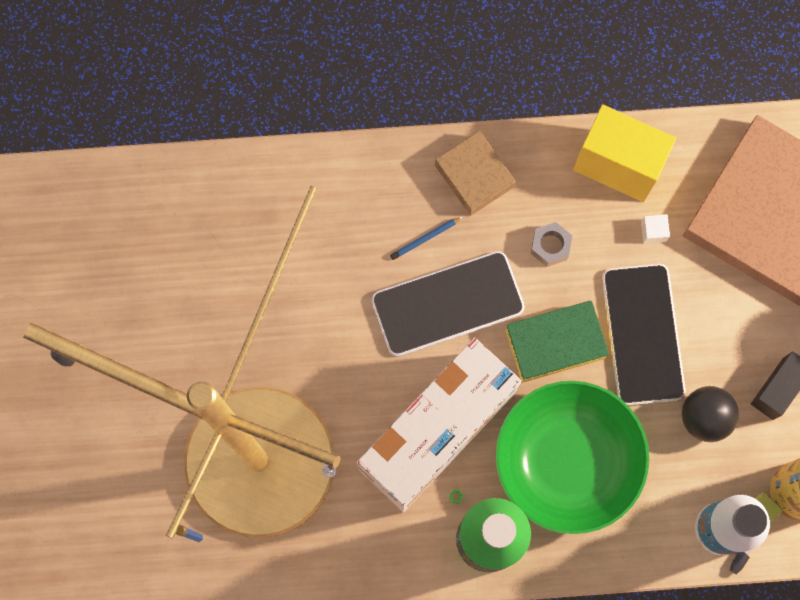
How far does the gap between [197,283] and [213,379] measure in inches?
4.03

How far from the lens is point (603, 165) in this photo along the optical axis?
5.186 feet

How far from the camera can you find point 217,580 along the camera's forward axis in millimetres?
1554

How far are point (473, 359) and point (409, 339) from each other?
4.33 inches

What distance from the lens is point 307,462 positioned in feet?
5.132

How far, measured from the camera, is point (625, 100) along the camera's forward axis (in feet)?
8.503

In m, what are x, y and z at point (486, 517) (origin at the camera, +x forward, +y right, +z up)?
(1.422, 0.079, -0.199)

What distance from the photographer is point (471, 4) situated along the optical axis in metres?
2.625

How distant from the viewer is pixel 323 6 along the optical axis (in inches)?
103.29

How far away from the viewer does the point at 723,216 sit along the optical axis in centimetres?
160.0

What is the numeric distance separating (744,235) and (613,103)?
102.8 cm

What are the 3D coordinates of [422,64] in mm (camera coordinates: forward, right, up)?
(2603, 38, 394)

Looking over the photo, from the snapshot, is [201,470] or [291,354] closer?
[201,470]

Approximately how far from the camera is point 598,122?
1.563 meters

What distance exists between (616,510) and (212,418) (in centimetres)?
54.3

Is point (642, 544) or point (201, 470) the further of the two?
point (642, 544)

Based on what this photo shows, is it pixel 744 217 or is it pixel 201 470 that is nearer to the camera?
pixel 201 470

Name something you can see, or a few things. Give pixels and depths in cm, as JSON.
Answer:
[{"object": "bottle", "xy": [493, 535], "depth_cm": 139.5}]
